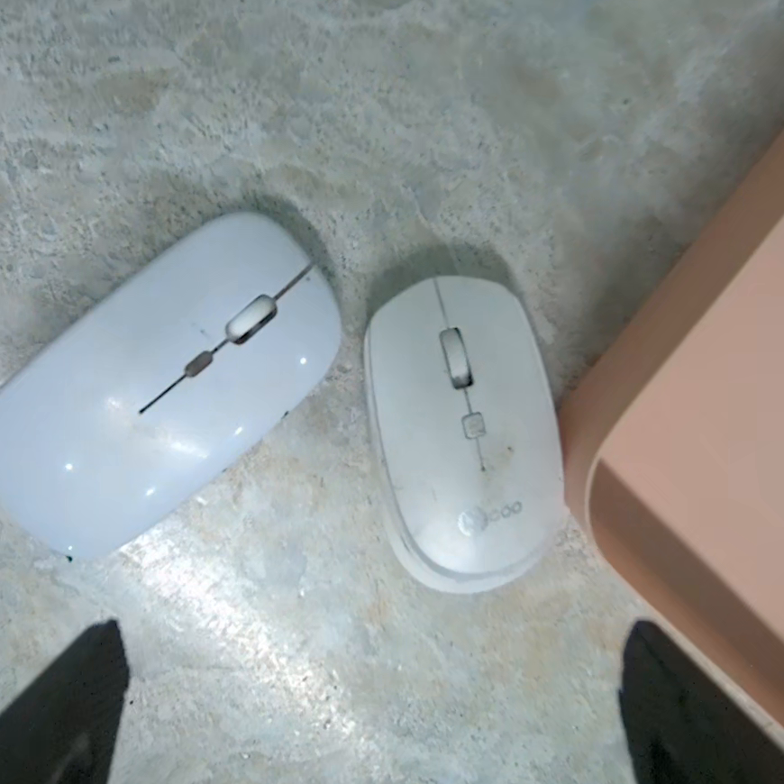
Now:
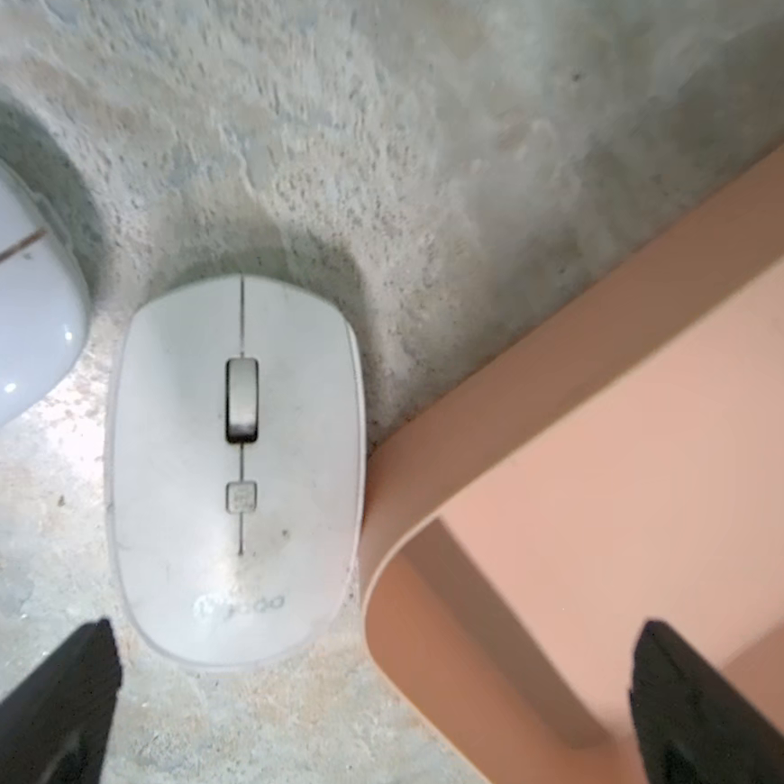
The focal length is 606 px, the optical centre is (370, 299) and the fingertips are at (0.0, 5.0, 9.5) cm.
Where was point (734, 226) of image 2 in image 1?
[772, 168]
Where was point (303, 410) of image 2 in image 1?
[498, 357]
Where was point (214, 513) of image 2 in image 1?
[457, 441]
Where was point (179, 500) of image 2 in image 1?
[431, 439]
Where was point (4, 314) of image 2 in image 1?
[300, 318]
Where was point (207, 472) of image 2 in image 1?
[446, 413]
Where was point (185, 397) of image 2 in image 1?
[417, 364]
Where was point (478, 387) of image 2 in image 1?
[621, 344]
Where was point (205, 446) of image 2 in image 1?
[440, 395]
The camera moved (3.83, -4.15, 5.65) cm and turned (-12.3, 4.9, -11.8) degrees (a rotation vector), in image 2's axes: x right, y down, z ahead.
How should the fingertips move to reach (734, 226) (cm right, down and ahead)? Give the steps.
Same point in image 1: (772, 168)
Lens distortion: small
Corrected for the turn = (772, 168) rotated by (12.3, -4.9, 11.8) degrees = (752, 118)
Disparity in y = 118 - 226 = -108 px
Pixels from centre = 118 - 299 = -181 px
Depth = (focal length * move down - pixels from centre * move ahead) / disparity = (606 * (-4.15) - (-181) * 5.65) / (-108) = (-2514.9 - (-1022.65)) / (-108) = -1492.25 / (-108) = 13.8 cm
Right of the camera = (x - centre x) * depth / focal length = (734 - 370) * 13.8 / 606 = 8.3 cm
Down from the camera = (y - centre y) * depth / focal length = (226 - 299) * 13.8 / 606 = -1.7 cm
Offset = (right, down, depth) - fingertips = (8.3, -1.7, 13.8) - (0.0, 5.0, 9.5) = (8.3, -6.7, 4.3) cm
Between the fingers? no
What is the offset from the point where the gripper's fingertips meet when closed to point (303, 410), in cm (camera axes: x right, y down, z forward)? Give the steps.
Same point in image 1: (498, 357)
Lens distortion: small
Corrected for the turn = (498, 357) rotated by (12.3, -4.9, 11.8) degrees = (444, 247)
Disparity in y = 247 - 410 = -163 px
Pixels from centre = 247 - 299 = -52 px
Depth = (focal length * move down - pixels from centre * move ahead) / disparity = (606 * (-4.15) - (-52) * 5.65) / (-163) = (-2514.9 - (-293.8)) / (-163) = -2221.1 / (-163) = 13.6 cm
Right of the camera ≈ -1.5 cm
Down from the camera ≈ 2.3 cm
Offset = (right, down, depth) - fingertips = (-1.5, 2.3, 13.6) - (0.0, 5.0, 9.5) = (-1.5, -2.7, 4.1) cm
Between the fingers? no
